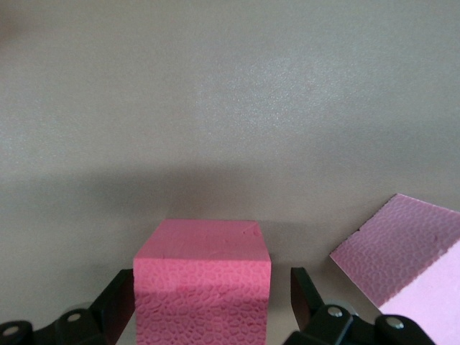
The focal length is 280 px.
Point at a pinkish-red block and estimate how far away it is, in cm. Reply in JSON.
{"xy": [202, 271], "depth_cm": 11.9}
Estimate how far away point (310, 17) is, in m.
0.165
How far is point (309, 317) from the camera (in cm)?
11.5
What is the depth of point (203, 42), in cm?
16.4
